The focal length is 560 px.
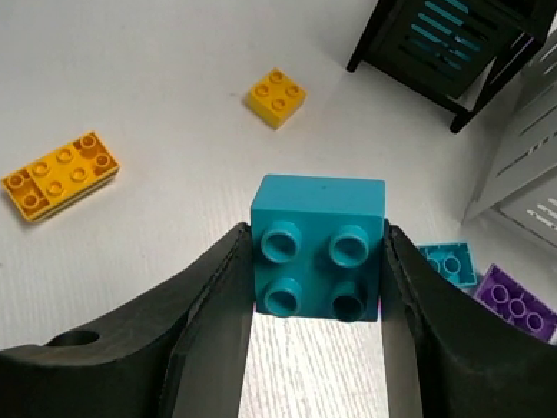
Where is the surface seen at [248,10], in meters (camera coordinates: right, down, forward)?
(-0.024, -0.163, 0.458)

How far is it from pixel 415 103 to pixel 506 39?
112 millimetres

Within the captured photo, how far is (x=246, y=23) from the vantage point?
45.5 centimetres

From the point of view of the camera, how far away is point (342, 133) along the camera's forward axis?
1.428 ft

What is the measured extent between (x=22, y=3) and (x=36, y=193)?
0.520ft

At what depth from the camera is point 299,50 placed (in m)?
0.454

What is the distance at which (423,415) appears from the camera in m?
0.076

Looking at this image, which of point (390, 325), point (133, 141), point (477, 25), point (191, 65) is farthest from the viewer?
point (191, 65)

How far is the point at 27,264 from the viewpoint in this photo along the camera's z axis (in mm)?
367

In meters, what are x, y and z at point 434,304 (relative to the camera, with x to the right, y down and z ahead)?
(0.026, 0.016, 0.091)

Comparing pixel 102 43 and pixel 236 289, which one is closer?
pixel 236 289

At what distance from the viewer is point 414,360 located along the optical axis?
0.082 metres

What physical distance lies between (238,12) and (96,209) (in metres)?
0.196

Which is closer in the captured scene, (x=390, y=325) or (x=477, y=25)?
(x=390, y=325)

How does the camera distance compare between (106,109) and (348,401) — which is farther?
(106,109)

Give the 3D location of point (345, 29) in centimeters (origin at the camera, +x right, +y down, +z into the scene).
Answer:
(5.8, -15.4, 46.9)

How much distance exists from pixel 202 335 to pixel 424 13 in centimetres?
34.0

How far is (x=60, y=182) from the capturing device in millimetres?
364

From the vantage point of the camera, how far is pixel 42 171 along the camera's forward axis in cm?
36.6

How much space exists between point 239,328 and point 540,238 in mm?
358

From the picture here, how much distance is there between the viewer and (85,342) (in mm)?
78

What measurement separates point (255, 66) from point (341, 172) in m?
0.109

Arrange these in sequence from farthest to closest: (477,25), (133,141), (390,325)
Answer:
(133,141) > (477,25) > (390,325)
